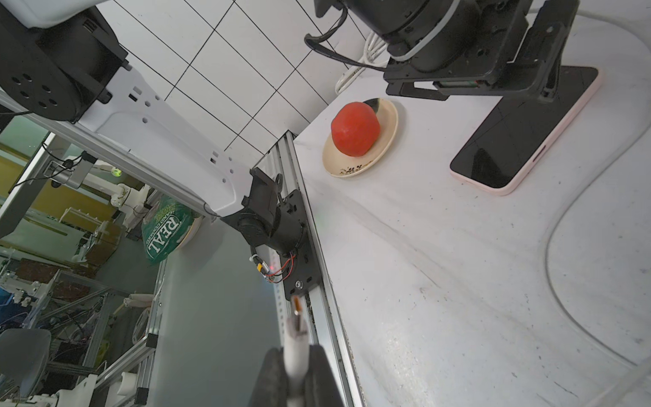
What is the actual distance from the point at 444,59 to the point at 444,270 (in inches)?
7.91

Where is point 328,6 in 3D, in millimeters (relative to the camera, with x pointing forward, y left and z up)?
(198, -1, 129)

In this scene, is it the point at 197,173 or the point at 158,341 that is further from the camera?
the point at 158,341

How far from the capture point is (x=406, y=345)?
317 mm

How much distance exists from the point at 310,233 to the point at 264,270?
10.4cm

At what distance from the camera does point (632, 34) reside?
323 millimetres

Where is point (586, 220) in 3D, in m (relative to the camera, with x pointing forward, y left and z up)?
(0.275, -0.225, -0.013)

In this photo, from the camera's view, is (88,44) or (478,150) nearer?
(88,44)

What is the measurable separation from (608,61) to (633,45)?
20 mm

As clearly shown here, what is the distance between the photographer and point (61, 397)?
2.225 ft

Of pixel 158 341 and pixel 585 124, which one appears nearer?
pixel 585 124

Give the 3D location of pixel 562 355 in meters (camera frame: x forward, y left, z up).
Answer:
(0.245, -0.183, -0.110)

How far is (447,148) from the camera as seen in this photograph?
40.0 centimetres

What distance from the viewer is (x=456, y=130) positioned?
0.402 m

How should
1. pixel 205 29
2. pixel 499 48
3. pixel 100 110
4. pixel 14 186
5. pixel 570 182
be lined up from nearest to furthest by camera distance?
pixel 499 48 < pixel 100 110 < pixel 570 182 < pixel 205 29 < pixel 14 186

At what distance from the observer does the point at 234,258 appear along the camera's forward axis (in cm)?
61.0

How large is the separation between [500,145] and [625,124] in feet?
0.310

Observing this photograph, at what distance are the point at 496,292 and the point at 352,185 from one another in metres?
0.250

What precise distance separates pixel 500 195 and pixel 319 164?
32.0 centimetres

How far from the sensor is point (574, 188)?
0.291m

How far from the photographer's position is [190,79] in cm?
57.4

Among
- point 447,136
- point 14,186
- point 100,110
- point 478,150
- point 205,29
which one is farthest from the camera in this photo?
point 14,186

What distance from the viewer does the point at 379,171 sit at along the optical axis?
45.9cm
